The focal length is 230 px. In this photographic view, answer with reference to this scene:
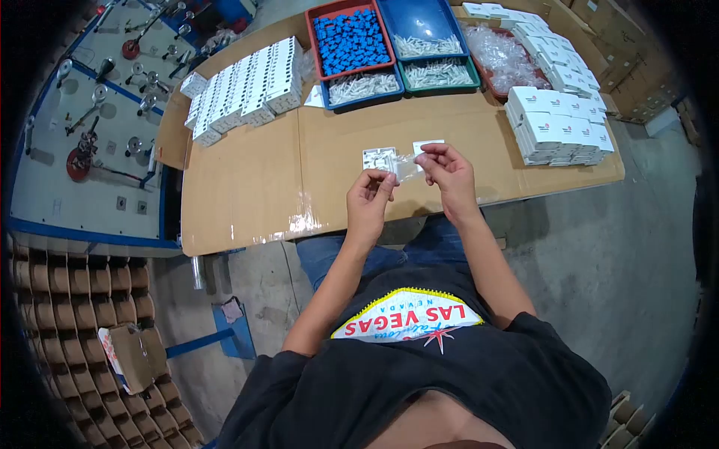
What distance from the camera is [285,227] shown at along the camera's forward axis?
24.45 inches

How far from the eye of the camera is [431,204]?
1.757 feet

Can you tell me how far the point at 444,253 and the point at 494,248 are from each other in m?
0.143

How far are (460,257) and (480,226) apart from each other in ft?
0.423

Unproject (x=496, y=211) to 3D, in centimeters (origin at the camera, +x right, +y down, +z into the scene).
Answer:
(75.1, -9.0, 111.1)

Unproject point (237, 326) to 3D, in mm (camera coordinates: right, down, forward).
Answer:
(-918, 738, 1427)

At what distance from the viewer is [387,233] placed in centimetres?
129.7

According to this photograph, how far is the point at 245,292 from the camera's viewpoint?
144.0 centimetres

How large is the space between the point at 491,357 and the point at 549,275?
1.397 metres

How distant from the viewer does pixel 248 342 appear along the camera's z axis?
1427 mm

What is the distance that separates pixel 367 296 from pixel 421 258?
15.1 centimetres

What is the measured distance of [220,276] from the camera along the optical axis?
4.906 feet

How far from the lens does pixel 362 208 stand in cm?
36.8

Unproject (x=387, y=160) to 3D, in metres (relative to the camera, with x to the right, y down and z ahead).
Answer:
(0.069, -0.172, 0.567)

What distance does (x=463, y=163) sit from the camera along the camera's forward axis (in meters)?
0.337

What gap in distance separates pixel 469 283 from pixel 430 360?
0.230m

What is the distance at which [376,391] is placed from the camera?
188 mm

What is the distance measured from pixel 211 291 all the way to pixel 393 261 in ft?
5.476
